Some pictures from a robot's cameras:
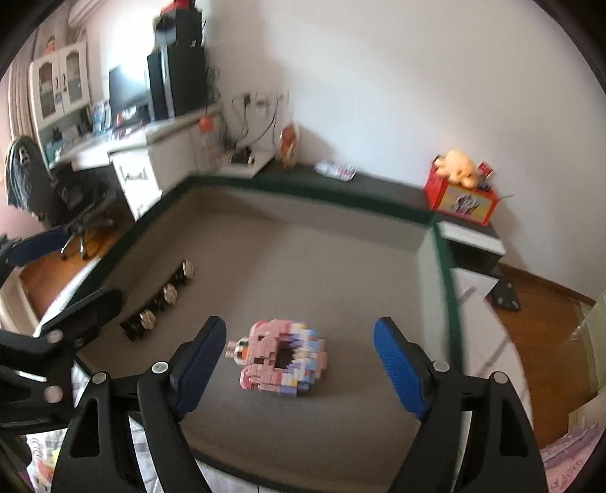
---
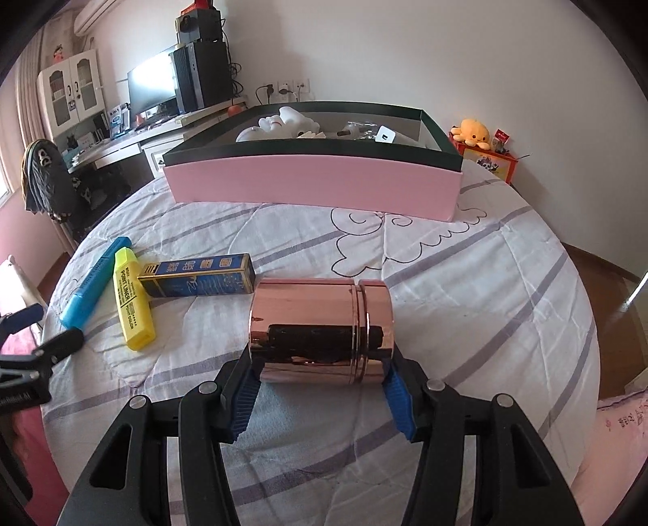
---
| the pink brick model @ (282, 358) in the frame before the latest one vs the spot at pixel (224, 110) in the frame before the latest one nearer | The pink brick model @ (282, 358) in the frame before the latest one. |
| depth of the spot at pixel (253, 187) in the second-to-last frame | 23.8 centimeters. |
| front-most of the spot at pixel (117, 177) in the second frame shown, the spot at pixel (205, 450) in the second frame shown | The spot at pixel (205, 450) in the second frame shown. |
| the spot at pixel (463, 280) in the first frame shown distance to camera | 21.0 centimeters. |
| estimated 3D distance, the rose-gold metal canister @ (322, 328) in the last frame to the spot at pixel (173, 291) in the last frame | 10.9 centimeters. |
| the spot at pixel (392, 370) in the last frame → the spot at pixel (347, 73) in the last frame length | 131.1 centimeters. |
